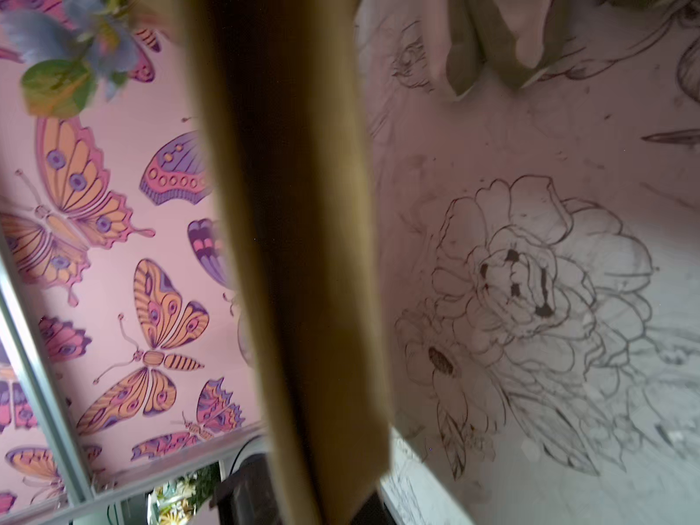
Prompt: Depth reading at the surface at <218, 370>? Roughly is fine. Don't use digits.
Response: Five hundred ninety-six millimetres.

Prompt: The surface at <440, 169> from the surface at <406, 264>, distance? Roughly is fine. Don't use digits.
Response: Seventy-one millimetres.

Prompt: What's the distance from my viewpoint to the surface at <115, 62>? Roughly is fine. Don't use digits.
Response: Two hundred six millimetres.

